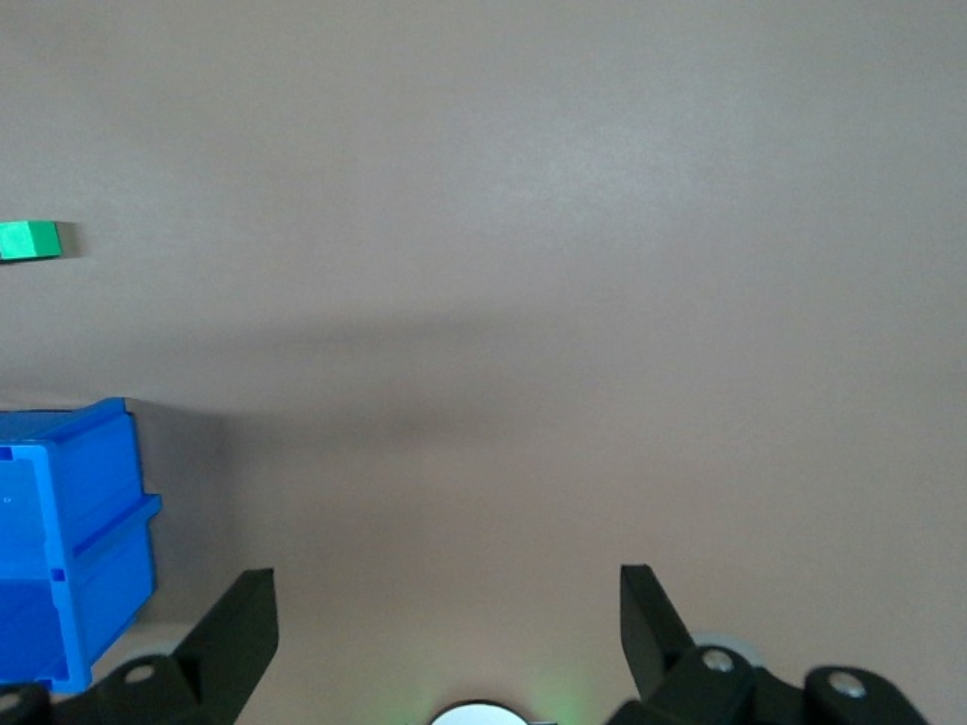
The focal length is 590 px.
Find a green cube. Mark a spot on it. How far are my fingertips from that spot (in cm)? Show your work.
Where the fingertips would meet: at (448, 577), depth ≈ 16.4 cm
Green cube: at (24, 240), depth ≈ 57.0 cm
Forward = object depth - fingertip depth = 57.0 - 16.4 = 40.6 cm
Right of the fingertips ≈ -44.4 cm
Down from the fingertips ≈ -18.2 cm
Straight-line distance = sqrt(forward^2 + right^2 + down^2) = sqrt(40.6^2 + (-44.4)^2 + (-18.2)^2) = 62.9 cm
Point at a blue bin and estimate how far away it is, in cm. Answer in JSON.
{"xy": [76, 506], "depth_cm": 54.6}
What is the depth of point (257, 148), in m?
0.577
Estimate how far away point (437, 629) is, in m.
0.684
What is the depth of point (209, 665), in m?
0.115
